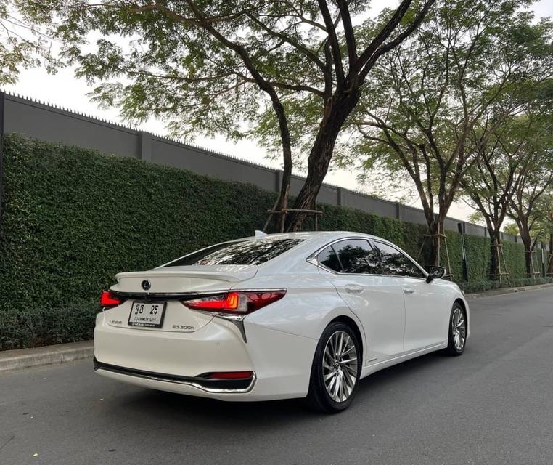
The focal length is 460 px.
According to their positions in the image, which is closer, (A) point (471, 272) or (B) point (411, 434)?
(B) point (411, 434)

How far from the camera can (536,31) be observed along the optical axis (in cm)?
1372

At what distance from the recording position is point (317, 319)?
3.60m

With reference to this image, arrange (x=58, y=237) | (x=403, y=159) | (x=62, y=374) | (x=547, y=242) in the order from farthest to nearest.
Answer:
(x=547, y=242) → (x=403, y=159) → (x=58, y=237) → (x=62, y=374)

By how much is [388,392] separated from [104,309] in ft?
9.13

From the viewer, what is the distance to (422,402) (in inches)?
164

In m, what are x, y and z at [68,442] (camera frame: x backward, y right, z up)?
(-3.22, -1.46, -1.48)

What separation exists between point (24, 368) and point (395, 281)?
14.4ft

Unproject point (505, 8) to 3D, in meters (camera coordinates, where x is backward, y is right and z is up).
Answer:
(-12.87, 6.44, 6.29)

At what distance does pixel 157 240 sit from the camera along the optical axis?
339 inches

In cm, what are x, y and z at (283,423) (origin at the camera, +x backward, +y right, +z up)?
(-357, 5, -149)

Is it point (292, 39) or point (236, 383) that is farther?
point (292, 39)

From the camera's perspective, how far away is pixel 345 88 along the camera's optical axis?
9852 mm

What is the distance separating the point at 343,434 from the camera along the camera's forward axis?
3355mm

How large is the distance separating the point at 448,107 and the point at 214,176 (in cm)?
991

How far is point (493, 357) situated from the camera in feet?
20.3

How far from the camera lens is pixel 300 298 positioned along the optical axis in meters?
3.57

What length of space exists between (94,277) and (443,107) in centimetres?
1321

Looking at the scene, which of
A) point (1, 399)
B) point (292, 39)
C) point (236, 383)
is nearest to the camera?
point (236, 383)

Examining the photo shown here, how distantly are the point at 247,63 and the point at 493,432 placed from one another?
9.09 meters

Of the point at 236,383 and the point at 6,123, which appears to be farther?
the point at 6,123

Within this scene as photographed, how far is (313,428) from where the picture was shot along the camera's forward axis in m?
3.47

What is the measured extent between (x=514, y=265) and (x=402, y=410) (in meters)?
30.4
